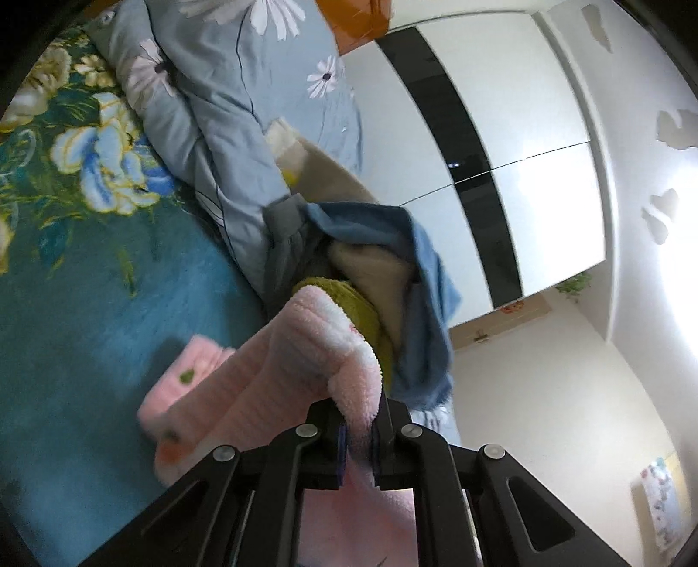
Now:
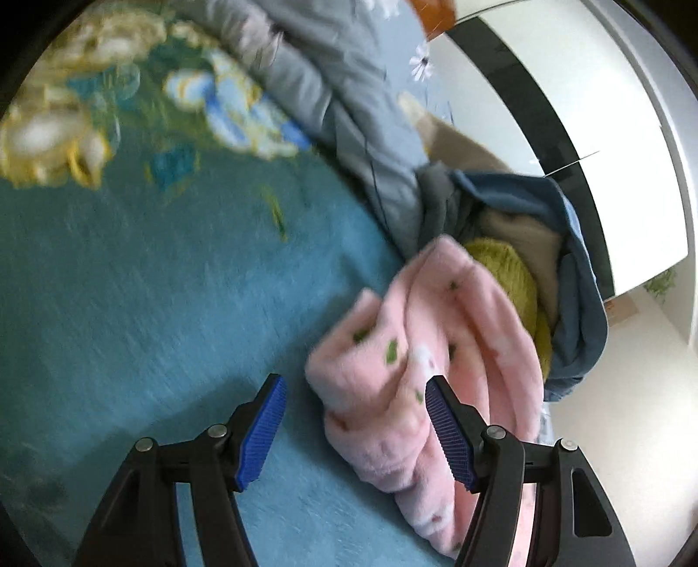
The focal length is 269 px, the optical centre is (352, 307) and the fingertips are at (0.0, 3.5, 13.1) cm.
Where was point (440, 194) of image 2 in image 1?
[283, 231]
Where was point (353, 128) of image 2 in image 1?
[209, 170]
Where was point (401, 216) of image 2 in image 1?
[248, 254]
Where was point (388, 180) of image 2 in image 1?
[235, 221]
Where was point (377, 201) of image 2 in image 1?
[227, 240]
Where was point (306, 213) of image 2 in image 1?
[155, 265]
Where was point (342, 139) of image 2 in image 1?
[199, 182]
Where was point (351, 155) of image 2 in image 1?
[206, 197]
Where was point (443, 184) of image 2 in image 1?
[289, 220]
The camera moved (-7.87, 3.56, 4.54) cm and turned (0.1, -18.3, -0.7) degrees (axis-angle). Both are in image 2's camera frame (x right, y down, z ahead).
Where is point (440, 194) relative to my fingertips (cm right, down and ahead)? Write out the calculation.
Match in image 1: (283, 231)
Lens distortion: too large to triangulate
Depth ≈ 27.4 cm
Right of the camera ≈ 9.9 cm
Down from the camera ≈ -12.8 cm
Offset = (right, down, depth) - fingertips = (9.9, -12.8, 27.4) - (0.0, 3.5, 13.1) = (9.9, -16.3, 14.3) cm
Between the fingers? no
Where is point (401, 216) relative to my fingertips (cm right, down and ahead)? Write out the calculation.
Match in image 1: (248, 254)
Lens distortion: too large to triangulate
Depth ≈ 28.9 cm
Right of the camera ≈ 5.5 cm
Down from the camera ≈ -10.2 cm
Offset = (right, down, depth) - fingertips = (5.5, -10.2, 28.9) - (0.0, 3.5, 13.1) = (5.5, -13.7, 15.8) cm
Between the fingers? no
